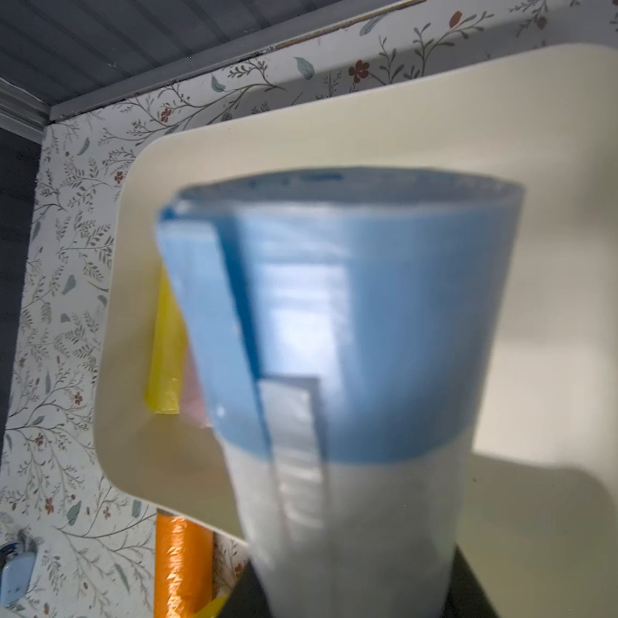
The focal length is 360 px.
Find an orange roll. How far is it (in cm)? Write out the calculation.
Pixel: (181, 539)
Edges: (155, 579), (211, 580)
Size in the image = sqrt((211 - 155)**2 + (580 - 579)**2) = 56 px
True size ~ 4.3 cm
Depth = focal length * true size / size in the image = 360 * 4.3 / 56 = 27.6 cm
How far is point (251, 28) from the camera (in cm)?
36.7
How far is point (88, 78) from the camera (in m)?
0.47
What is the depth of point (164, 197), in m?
0.30
